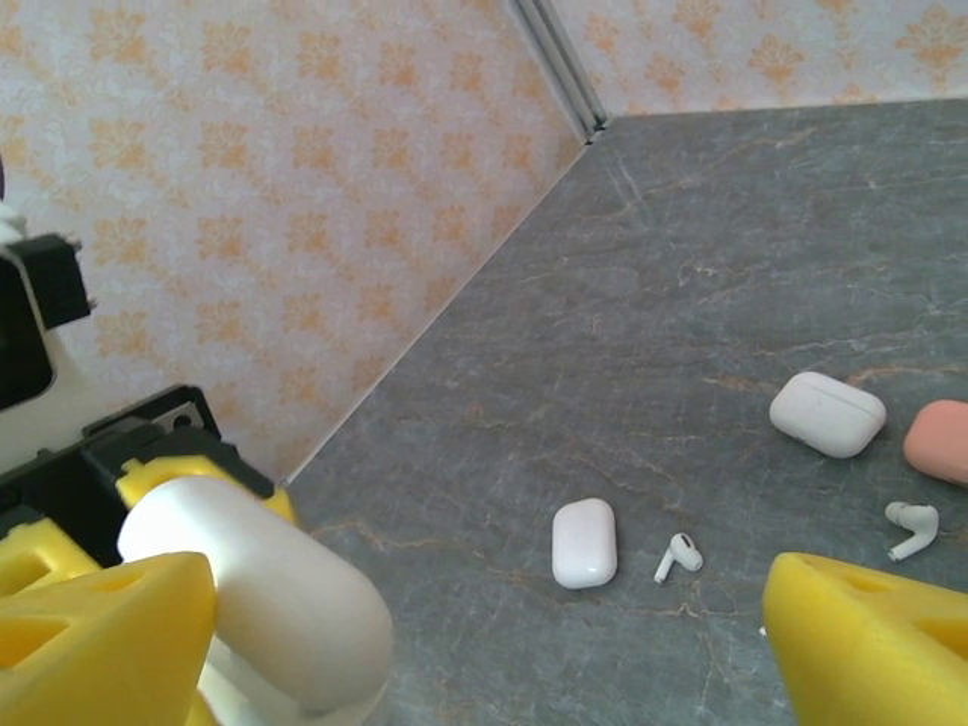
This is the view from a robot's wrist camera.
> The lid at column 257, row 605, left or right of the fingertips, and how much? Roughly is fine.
4 cm left.
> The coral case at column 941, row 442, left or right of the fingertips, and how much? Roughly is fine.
24 cm right.
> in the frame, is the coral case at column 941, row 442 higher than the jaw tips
Yes.
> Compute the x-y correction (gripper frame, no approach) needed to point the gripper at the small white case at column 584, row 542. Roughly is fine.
6 cm right, then 21 cm down.
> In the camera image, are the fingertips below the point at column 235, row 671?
No.
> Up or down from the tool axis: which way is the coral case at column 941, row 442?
Down.
